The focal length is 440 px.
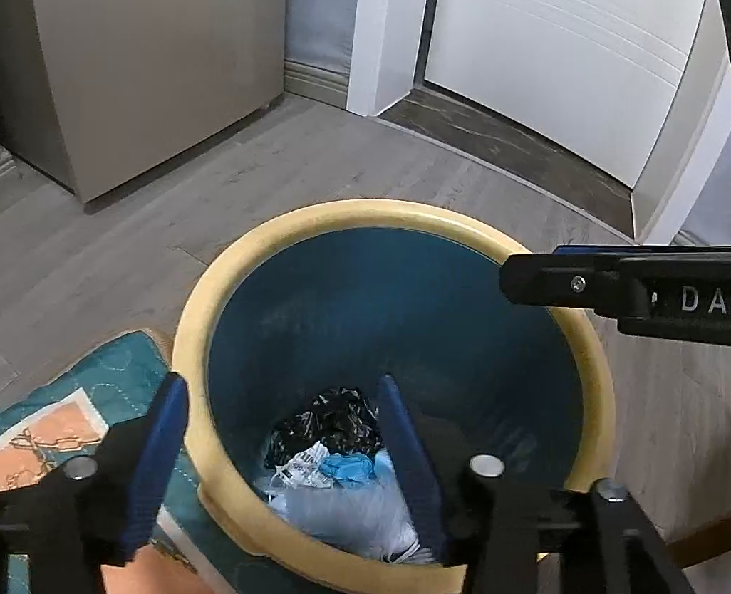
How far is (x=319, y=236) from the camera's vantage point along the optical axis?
0.30 m

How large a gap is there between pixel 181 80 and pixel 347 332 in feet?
1.87

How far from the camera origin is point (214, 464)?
17.2 cm

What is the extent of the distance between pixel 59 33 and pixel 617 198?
1.19 metres

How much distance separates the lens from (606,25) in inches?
32.00

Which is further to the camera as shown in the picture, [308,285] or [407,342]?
[407,342]

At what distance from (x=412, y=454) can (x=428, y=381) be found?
325 mm

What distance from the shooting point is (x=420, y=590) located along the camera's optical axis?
15.1cm

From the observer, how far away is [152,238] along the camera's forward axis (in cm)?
61.6

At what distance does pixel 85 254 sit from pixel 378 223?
50.6 cm

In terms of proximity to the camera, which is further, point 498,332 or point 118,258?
point 118,258

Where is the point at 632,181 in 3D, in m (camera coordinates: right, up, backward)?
(0.743, 0.294, -1.008)

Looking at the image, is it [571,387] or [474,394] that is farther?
[474,394]

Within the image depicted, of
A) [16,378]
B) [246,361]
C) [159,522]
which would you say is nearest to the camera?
[159,522]

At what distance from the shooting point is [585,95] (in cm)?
95.9

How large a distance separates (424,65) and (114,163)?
941 millimetres

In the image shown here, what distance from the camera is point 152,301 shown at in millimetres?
543

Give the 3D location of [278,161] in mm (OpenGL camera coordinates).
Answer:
(-163, 261, -804)

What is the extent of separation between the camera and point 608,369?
243 mm

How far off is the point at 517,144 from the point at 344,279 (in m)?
0.90

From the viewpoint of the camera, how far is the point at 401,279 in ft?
1.14

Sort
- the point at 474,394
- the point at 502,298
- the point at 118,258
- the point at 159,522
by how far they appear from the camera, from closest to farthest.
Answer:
the point at 159,522 → the point at 502,298 → the point at 474,394 → the point at 118,258

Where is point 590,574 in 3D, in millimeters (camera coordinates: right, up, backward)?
(43, -49, -59)
